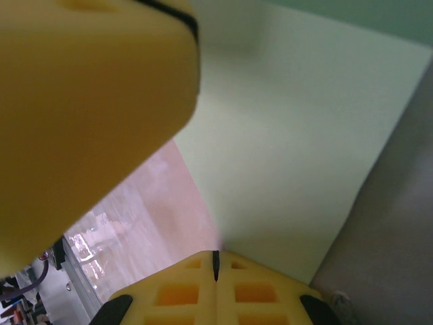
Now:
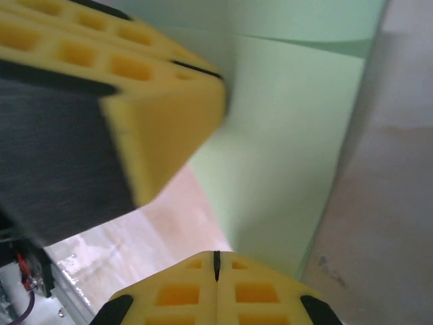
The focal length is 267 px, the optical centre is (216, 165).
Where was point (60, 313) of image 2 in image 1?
[67, 286]
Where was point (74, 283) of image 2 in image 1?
[80, 261]
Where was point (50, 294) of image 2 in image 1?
[60, 267]
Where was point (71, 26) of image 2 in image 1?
out of view
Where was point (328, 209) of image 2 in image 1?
[354, 239]
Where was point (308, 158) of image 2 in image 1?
[335, 171]
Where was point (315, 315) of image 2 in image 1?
on the gripper
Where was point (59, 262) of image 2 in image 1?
[69, 238]
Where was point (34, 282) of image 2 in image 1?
[46, 254]
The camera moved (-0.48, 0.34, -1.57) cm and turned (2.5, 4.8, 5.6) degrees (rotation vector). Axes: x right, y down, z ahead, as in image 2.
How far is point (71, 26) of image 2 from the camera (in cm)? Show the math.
Same point in image 1: out of view, so can't triangulate
Depth by eye ≈ 6.5 cm
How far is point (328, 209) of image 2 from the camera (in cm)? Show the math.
Same point in image 1: (354, 239)
Lens distortion: small
With the camera's turn undone = (354, 239) rotated by (-2.5, -4.8, -5.6) degrees = (335, 236)
Parallax in y = 236 - 209 = 27 px
Pixels from centre = 236 - 165 = 71 px
Depth = (focal length · move down - pixels from centre · move ahead) / parallax = (267 · 0.34 - 71 · (-1.57)) / 27 = (90.78 - (-111.47)) / 27 = 202.25 / 27 = 7.5 cm
